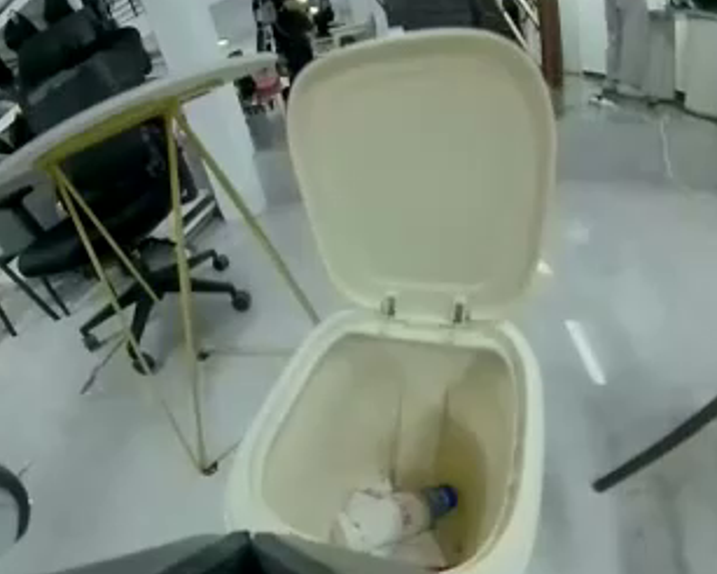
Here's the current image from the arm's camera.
Prompt: what is distance of point x=19, y=192 to the camera
Measure in centimeters. Reply in plain English.
Response: 77.9 centimetres.

Prompt: Looking at this photo, would you say point x=578, y=313 is nearer to the camera than point x=519, y=446? (Y/N)
Response: N

Prompt: Could you estimate how far point x=64, y=376 is from the camera (centimeters)? Reply in plain English.
Response: Looks like 93.1 centimetres.

Prompt: Depth of point x=145, y=484 from the viewer (centimeters)? Reply in plain English.
Response: 59.4 centimetres.

Prompt: Give the depth of point x=309, y=358 relative to the camera. Measure in centimeters. Reply in plain English.
Response: Its depth is about 31.1 centimetres.

Prompt: What's the depth of point x=33, y=411 in this frame (centimeters)? Reply in plain English.
Response: 79.2 centimetres, roughly.

